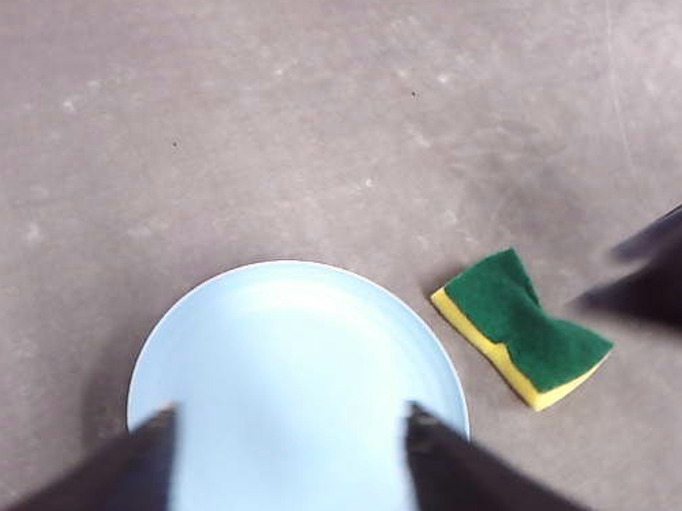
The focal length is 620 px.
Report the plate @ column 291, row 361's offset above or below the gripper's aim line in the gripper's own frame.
10.7 cm down.
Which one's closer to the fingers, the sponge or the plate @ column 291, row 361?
The plate.
